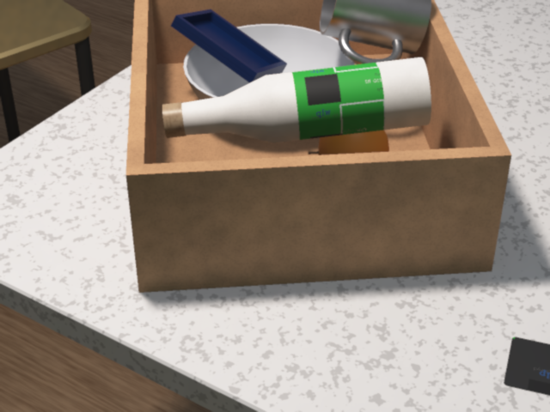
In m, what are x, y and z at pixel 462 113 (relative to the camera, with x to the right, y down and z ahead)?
(0.163, -0.080, 0.866)

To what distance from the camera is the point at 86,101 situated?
3.532 feet

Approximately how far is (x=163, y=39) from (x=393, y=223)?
0.430 meters

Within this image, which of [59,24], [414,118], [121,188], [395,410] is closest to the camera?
[395,410]

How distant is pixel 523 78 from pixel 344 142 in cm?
31.9

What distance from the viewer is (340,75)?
859 millimetres

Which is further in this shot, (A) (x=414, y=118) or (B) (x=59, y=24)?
(B) (x=59, y=24)

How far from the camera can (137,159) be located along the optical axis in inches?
30.52

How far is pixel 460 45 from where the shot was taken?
1180 millimetres

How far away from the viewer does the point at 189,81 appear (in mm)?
993

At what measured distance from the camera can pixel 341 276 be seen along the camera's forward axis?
84.0cm

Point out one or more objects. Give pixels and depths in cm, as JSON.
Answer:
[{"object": "tray", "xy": [229, 45], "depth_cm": 104.6}, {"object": "mug", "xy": [375, 25], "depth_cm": 95.9}]

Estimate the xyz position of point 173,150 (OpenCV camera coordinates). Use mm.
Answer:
(-102, -55, 995)

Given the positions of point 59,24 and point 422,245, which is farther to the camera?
point 59,24

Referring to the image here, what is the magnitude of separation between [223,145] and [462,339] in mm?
339

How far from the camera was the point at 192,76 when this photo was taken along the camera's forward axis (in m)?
1.030

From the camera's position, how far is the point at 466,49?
1.171m

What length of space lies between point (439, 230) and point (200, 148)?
28.6 cm
